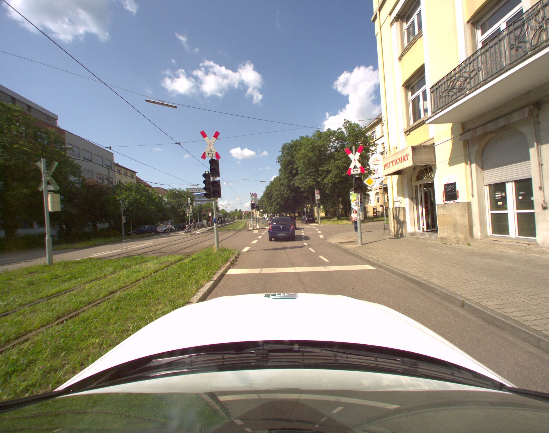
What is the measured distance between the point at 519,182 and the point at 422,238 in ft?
12.2

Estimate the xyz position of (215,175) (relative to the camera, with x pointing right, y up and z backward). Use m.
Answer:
(-2.66, 1.67, -8.74)

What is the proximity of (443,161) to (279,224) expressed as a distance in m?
8.37

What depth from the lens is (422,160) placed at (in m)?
8.07

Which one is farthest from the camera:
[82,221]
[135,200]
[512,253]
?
[135,200]

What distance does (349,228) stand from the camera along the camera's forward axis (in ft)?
63.3

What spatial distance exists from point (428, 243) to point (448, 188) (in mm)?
2137

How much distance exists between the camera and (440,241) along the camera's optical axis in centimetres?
800

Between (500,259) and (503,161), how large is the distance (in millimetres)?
3060

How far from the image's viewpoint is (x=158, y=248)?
12497 millimetres

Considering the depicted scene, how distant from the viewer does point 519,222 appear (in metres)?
5.82

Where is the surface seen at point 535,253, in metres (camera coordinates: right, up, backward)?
(6.45, -0.95, -5.15)

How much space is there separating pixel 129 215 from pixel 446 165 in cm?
3383

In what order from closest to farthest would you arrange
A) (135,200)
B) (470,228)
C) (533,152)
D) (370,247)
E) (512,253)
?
1. (533,152)
2. (512,253)
3. (470,228)
4. (370,247)
5. (135,200)

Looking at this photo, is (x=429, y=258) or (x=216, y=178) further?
(x=216, y=178)

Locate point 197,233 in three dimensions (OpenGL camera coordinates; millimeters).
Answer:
(-10077, -2262, -25664)

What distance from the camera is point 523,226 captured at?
576 cm

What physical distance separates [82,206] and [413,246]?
3488cm

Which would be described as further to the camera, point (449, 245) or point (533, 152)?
point (449, 245)

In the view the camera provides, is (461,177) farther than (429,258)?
Yes

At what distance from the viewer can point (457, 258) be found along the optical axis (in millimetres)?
5511

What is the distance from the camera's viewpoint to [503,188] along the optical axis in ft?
20.1

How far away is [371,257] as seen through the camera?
6.87m
